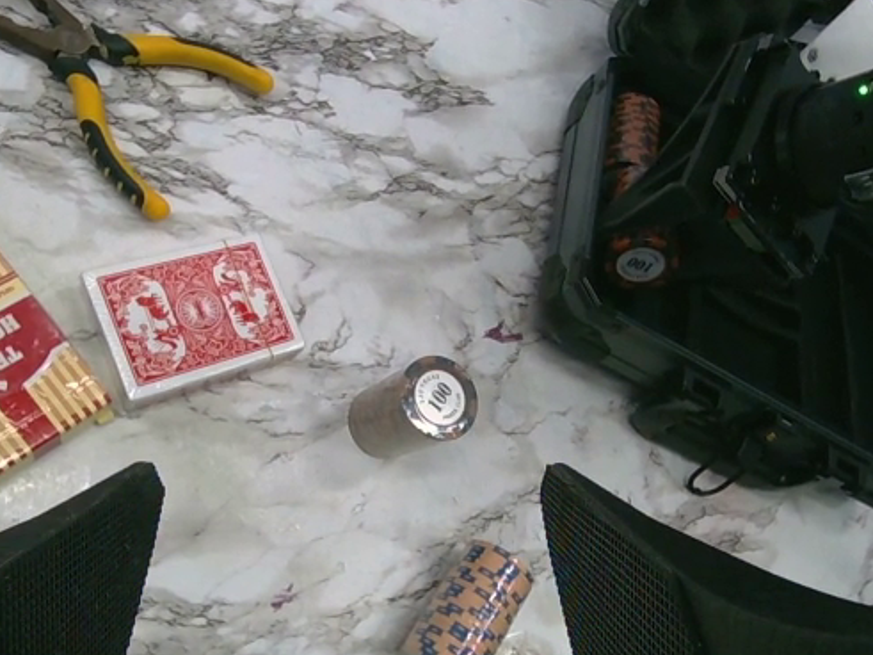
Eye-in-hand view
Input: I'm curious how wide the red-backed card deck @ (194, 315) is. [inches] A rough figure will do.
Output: 3 inches
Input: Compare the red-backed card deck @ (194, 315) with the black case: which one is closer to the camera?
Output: the red-backed card deck
